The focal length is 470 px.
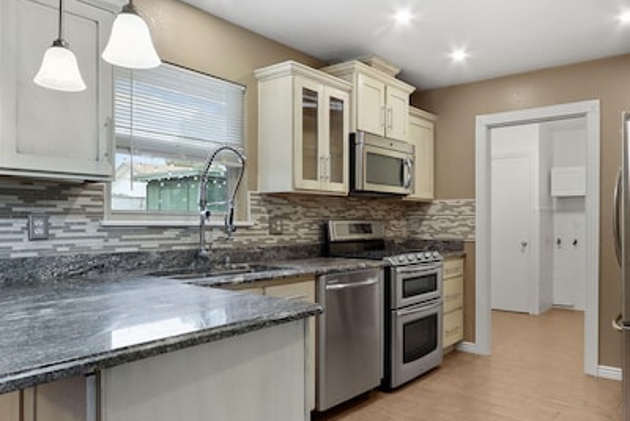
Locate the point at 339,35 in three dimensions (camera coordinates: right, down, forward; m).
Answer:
(0.18, -1.22, 3.29)

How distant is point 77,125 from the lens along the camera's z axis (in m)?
2.11

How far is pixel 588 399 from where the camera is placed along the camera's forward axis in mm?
2948

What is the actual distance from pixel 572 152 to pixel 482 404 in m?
4.47

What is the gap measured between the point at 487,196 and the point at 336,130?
1587mm

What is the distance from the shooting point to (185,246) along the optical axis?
2.83m

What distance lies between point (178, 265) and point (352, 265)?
102cm

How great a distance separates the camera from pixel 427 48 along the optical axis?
3.46 m

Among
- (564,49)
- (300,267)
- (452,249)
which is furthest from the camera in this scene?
(452,249)

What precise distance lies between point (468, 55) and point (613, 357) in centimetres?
252

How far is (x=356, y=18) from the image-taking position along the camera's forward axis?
3000mm

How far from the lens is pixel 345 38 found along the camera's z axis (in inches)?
132

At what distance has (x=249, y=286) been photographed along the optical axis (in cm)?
243

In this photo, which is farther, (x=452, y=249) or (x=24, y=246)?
(x=452, y=249)

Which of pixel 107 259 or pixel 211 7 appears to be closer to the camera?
pixel 107 259

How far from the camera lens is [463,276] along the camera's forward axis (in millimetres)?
4152

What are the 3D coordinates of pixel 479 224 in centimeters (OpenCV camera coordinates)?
(147, 13, 407)

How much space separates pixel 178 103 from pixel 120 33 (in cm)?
144

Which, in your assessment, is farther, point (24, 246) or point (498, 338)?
point (498, 338)

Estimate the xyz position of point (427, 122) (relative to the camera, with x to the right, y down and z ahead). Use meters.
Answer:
(1.07, -0.83, 4.35)

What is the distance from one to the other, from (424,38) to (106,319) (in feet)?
9.31

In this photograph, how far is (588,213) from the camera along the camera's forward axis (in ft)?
11.4

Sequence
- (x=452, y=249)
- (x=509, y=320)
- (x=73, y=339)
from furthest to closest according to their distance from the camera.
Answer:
(x=509, y=320) > (x=452, y=249) > (x=73, y=339)
